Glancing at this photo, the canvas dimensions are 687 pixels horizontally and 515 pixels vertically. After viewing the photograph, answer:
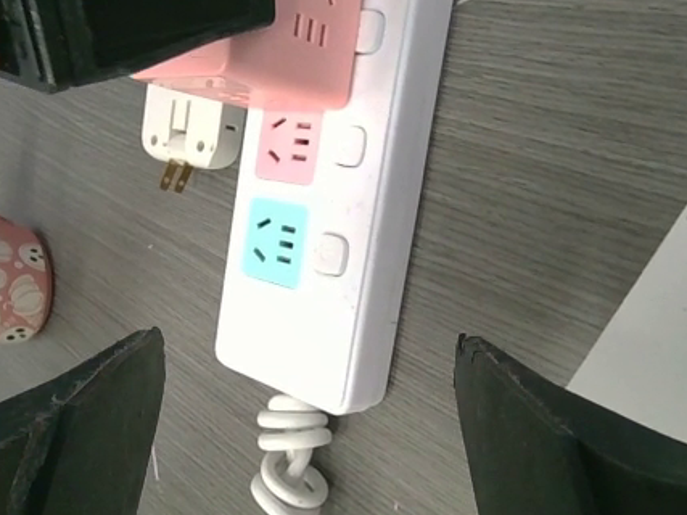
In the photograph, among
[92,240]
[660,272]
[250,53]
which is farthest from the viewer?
[92,240]

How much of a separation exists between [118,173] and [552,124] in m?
0.269

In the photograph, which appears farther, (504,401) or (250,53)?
(250,53)

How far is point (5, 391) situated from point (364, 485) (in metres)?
0.351

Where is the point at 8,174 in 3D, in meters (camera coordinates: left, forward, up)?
(0.262, 0.481, 0.065)

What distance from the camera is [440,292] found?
0.813ft

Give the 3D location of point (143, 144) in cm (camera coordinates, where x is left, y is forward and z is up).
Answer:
(11.0, 34.4, 6.2)

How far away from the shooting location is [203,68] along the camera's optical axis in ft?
0.644

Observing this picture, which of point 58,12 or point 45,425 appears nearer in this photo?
point 45,425

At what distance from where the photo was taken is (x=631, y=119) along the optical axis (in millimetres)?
206

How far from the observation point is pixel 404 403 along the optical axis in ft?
0.844

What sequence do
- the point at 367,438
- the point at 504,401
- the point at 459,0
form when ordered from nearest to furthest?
1. the point at 504,401
2. the point at 459,0
3. the point at 367,438

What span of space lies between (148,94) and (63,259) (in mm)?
154

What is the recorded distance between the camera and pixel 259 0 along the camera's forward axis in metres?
0.187

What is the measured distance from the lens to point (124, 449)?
0.120m

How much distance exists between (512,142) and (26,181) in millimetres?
380

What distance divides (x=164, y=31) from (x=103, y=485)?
11.2 centimetres

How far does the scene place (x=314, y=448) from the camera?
287mm

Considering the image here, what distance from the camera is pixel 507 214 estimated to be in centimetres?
23.2

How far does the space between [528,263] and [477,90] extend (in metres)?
0.067

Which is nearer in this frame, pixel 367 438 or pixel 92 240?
pixel 367 438

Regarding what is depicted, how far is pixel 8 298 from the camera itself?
407 mm

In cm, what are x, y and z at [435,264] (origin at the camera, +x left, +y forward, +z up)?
(-3.6, 25.0, -0.3)
